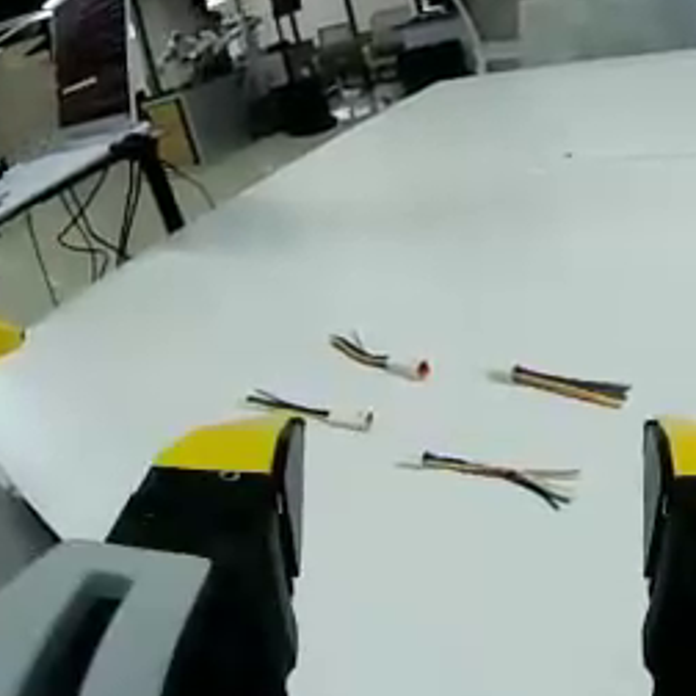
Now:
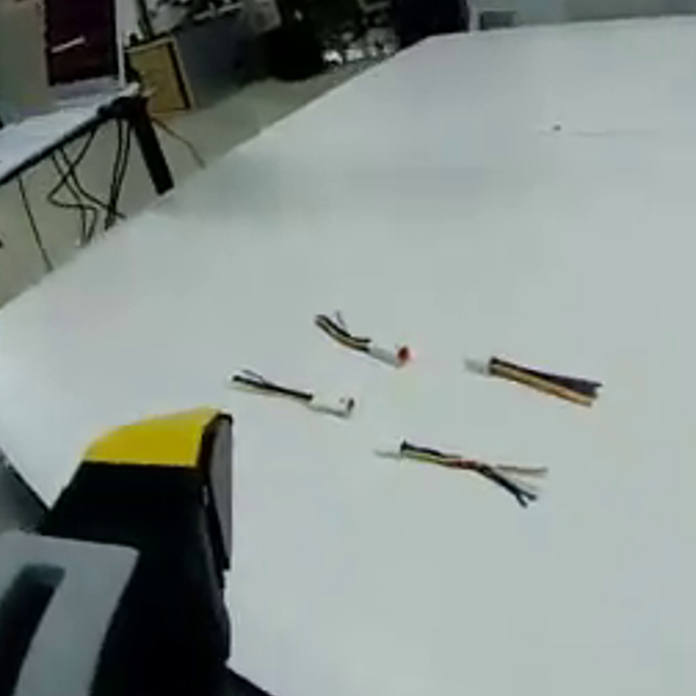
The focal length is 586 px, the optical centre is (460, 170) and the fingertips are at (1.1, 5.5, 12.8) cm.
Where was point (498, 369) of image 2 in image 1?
[521, 377]
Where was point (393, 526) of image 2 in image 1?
[417, 535]
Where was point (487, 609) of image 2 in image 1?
[519, 615]
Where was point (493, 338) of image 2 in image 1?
[511, 347]
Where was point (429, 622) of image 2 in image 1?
[457, 632]
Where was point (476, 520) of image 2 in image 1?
[503, 526]
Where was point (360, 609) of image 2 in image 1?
[383, 620]
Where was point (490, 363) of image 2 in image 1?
[512, 372]
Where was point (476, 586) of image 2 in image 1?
[507, 593]
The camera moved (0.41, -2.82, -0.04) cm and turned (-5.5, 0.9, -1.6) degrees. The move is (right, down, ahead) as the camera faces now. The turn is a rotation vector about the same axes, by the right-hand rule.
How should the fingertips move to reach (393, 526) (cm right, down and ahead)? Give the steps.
In image 1: (417, 535)
Lens distortion: large, but it mostly cancels out here
Without the rotation = (417, 535) rotated by (5.5, -0.9, 1.6) degrees = (401, 460)
Parallax in y = 460 - 526 = -66 px
Pixels from centre = 460 - 170 = 290 px
Depth = (focal length * move down - pixels from centre * move ahead) / parallax = (586 * (-2.82) - 290 * (-0.04)) / (-66) = (-1652.52 - (-11.6)) / (-66) = -1640.92 / (-66) = 24.9 cm
Right of the camera ~ -3.3 cm
Down from the camera ~ 17.5 cm
From the fingertips = (right, down, depth) - fingertips = (-3.3, 17.5, 24.9) - (1.1, 5.5, 12.8) = (-4.4, 12.0, 12.1) cm
Between the fingers? no
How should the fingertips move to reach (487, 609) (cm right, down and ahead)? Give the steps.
In image 1: (519, 615)
Lens distortion: too large to triangulate
Depth ~ 19.0 cm
Right of the camera ~ 1.1 cm
Down from the camera ~ 17.9 cm
From the fingertips = (right, down, depth) - fingertips = (1.1, 17.9, 19.0) - (1.1, 5.5, 12.8) = (0.0, 12.4, 6.2) cm
Between the fingers? no
